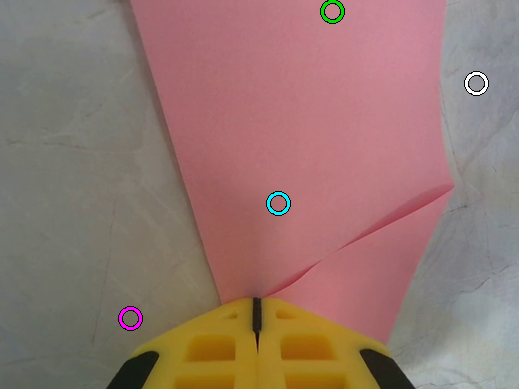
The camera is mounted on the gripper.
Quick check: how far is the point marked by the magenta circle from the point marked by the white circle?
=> It's about 14.3 cm.
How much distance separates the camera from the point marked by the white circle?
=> 12.0 cm from the camera.
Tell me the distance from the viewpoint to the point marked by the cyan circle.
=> Looks like 8.9 cm.
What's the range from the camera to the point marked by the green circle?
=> Depth: 8.2 cm.
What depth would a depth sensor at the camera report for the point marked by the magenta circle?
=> It's roughly 7.7 cm from the lens.
